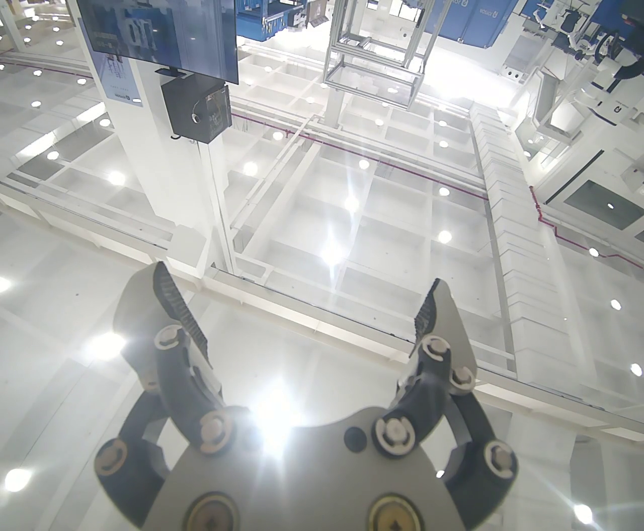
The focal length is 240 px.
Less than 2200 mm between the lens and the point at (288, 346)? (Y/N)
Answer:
N
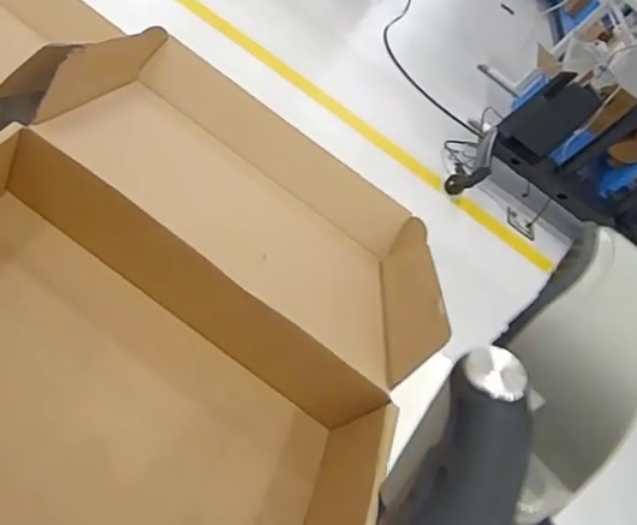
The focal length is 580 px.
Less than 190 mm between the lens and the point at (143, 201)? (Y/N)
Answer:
N
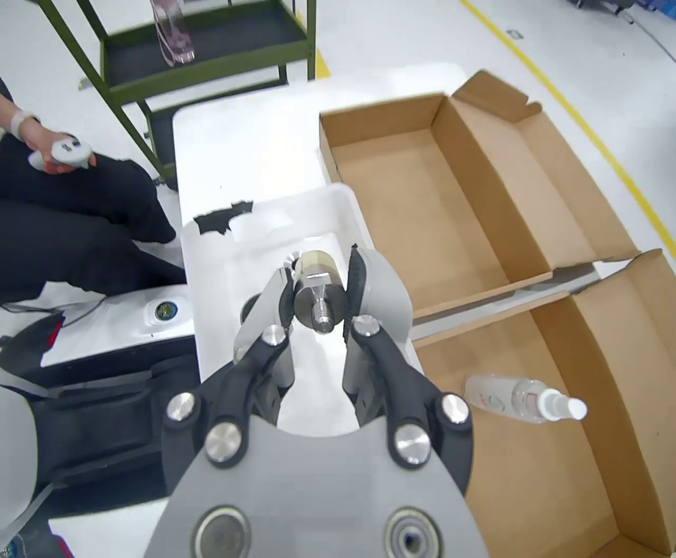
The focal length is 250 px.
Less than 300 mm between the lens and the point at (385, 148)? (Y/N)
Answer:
N
